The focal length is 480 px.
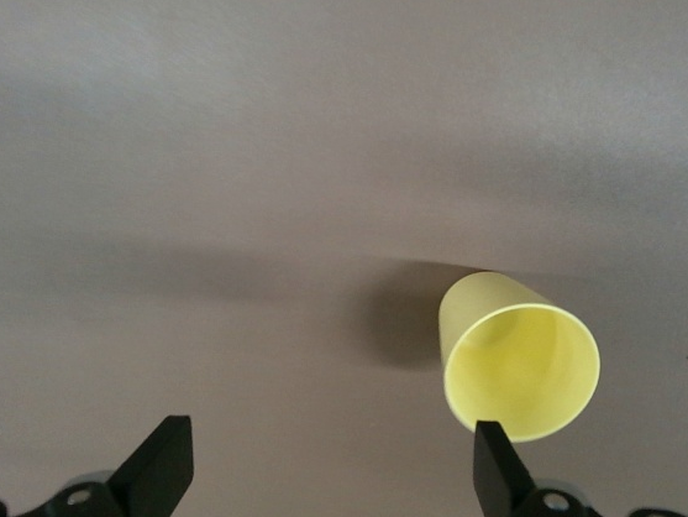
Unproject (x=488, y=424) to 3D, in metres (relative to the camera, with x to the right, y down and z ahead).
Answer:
(0.044, 0.050, 0.141)

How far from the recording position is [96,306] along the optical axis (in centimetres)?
31.6

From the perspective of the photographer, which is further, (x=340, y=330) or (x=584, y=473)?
(x=584, y=473)

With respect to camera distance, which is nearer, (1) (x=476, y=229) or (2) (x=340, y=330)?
(1) (x=476, y=229)

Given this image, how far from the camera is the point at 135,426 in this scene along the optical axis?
341mm

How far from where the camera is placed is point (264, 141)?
0.284 m

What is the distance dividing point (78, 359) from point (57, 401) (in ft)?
0.126

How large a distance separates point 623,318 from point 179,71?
1.031 ft

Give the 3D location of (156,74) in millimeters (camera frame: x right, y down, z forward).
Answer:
(-106, -104, 276)

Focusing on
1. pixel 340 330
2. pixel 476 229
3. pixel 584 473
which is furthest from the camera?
pixel 584 473

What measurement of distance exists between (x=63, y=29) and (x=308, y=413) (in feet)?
0.905

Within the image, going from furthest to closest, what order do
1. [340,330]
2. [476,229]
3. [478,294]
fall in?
[340,330] > [476,229] > [478,294]

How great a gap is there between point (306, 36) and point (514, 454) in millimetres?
235

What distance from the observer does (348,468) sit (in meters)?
0.346

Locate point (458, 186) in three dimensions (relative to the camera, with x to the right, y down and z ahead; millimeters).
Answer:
(69, -44, 287)

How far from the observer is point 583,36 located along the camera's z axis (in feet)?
0.856

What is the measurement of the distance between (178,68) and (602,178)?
0.256 meters

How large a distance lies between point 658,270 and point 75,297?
1.234ft

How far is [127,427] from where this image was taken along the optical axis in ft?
1.121

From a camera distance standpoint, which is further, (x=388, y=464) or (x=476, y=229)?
(x=388, y=464)

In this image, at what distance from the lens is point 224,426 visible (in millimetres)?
339

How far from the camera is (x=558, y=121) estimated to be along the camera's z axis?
0.898 feet

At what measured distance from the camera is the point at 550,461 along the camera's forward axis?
1.111ft
